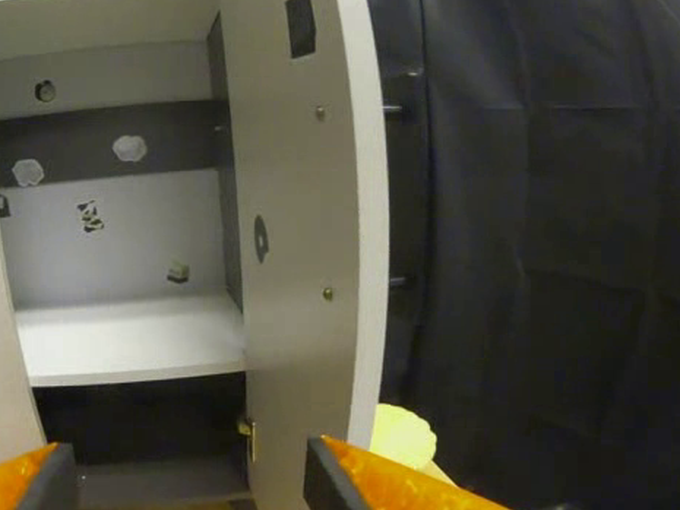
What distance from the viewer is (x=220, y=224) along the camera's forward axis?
2.461ft

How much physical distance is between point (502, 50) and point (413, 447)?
99.9cm

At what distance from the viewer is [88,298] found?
68.3cm

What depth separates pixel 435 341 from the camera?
4.136ft

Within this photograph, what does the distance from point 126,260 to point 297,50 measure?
1.915 ft

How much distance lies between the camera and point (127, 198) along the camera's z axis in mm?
678

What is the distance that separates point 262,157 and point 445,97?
39.12 inches

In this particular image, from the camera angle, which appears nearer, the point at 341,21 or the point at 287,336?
the point at 341,21

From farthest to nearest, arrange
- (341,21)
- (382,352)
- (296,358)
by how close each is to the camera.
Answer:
(296,358) → (382,352) → (341,21)

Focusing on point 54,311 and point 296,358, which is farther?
point 54,311

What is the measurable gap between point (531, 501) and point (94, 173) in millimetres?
1274

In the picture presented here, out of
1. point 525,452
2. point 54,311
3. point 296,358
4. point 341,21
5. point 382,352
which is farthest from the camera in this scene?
point 525,452

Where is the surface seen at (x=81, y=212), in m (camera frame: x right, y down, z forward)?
(-0.405, -0.077, 0.651)

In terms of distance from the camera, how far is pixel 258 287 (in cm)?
40.7

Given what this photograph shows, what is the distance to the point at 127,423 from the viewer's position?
2.143ft

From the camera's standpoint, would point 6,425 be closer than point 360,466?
No

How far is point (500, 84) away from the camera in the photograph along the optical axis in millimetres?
1045

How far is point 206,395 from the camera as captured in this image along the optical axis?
77.5cm

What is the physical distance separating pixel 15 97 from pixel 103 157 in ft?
0.63

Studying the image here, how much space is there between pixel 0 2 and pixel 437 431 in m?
1.42

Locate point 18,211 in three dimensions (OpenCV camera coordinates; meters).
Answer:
(-0.502, -0.079, 0.606)

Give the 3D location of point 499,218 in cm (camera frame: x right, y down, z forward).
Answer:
(39.6, -9.4, 109.5)

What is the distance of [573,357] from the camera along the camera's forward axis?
0.93 m
